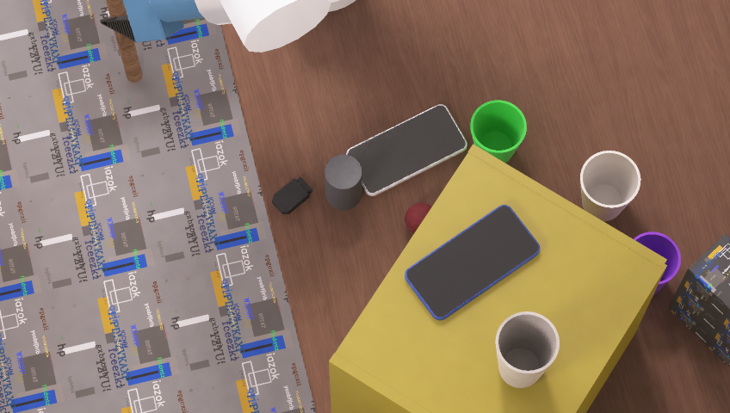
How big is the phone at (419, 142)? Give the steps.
True span ≈ 13.2 cm
Edge pixels: (362, 171), (456, 124)
Apparent span = sqrt((456 - 362)^2 + (171 - 124)^2) = 105 px
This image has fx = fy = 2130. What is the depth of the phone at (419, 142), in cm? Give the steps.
Depth = focal length * true span / apparent span = 2130 * 13.2 / 105 = 267.8 cm
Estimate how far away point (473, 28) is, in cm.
270.6
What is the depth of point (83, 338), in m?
3.533
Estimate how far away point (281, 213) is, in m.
2.624
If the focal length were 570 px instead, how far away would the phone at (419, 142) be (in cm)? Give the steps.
Depth = focal length * true span / apparent span = 570 * 13.2 / 105 = 71.7 cm
